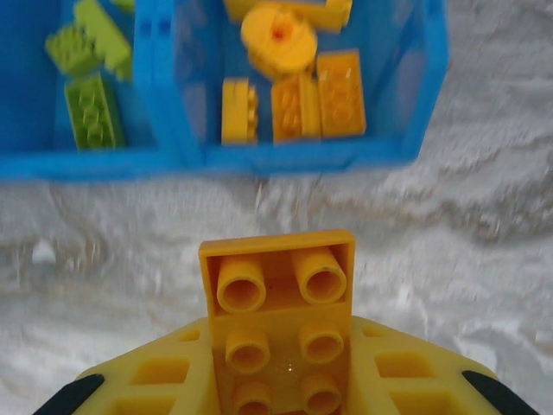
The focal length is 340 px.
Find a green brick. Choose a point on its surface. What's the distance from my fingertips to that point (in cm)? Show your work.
Where the fingertips would meet: at (281, 335), depth ≈ 9.3 cm
Green brick: at (89, 97), depth ≈ 27.3 cm
Forward = object depth − fingertip depth = 27.3 − 9.3 = 18.0 cm
Right of the fingertips ≈ -15.5 cm
Down from the fingertips ≈ -12.6 cm
Straight-line distance = √(forward² + right² + down²) = √(18.0² + (-15.5)² + (-12.6)²) = 26.9 cm
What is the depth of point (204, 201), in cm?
28.2
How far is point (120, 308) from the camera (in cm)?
27.7
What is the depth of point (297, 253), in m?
0.073
